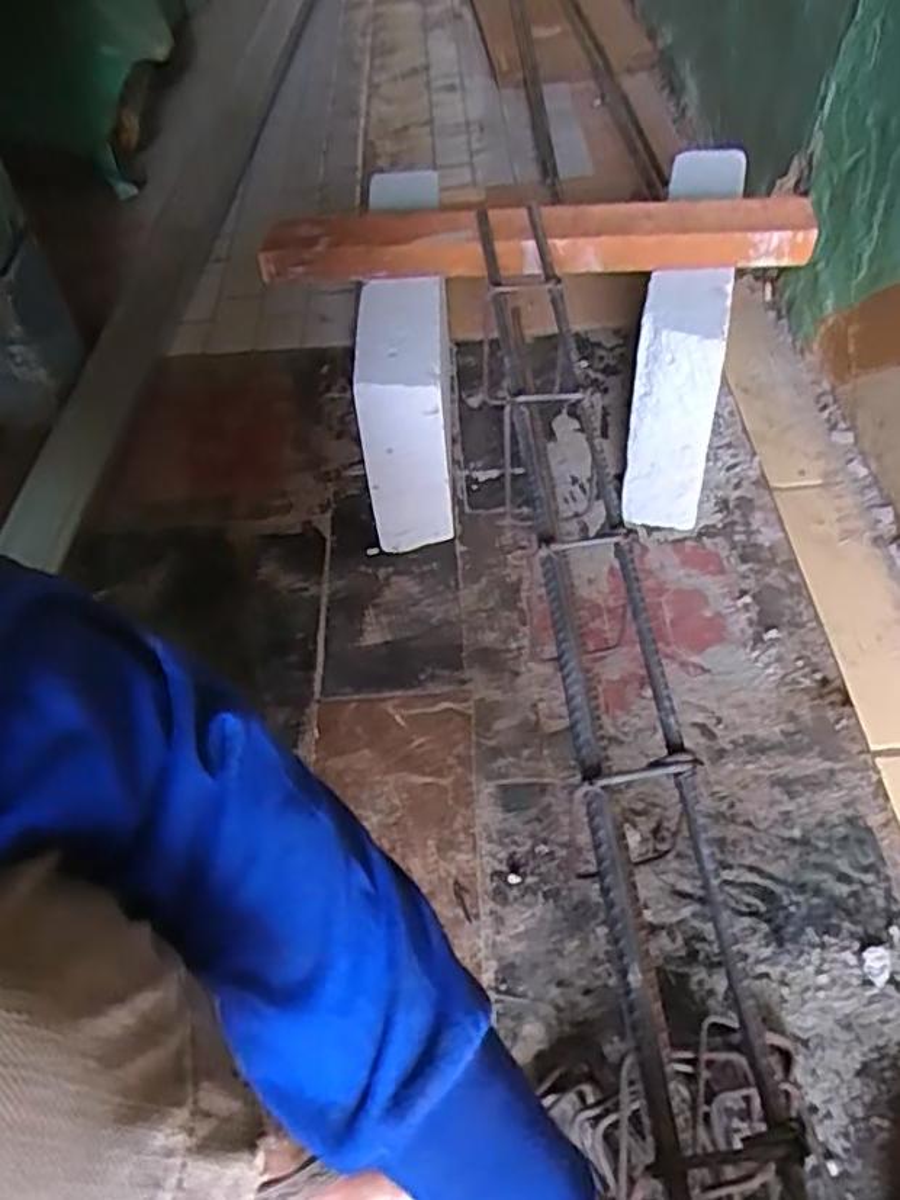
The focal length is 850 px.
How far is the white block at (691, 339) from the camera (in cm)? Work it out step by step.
Opposite edges: (708, 150), (657, 531)
Real size ≈ 39.2 cm
Apparent size = √((708 - 657)² + (531 - 150)²) = 384 px
Depth = focal length · real size / apparent size = 850 · 39.2 / 384 = 86.8 cm
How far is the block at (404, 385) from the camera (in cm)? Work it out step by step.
Opposite edges: (399, 170), (406, 552)
Real size ≈ 40.4 cm
Apparent size = √((406 - 399)² + (552 - 170)²) = 382 px
Depth = focal length · real size / apparent size = 850 · 40.4 / 382 = 89.9 cm
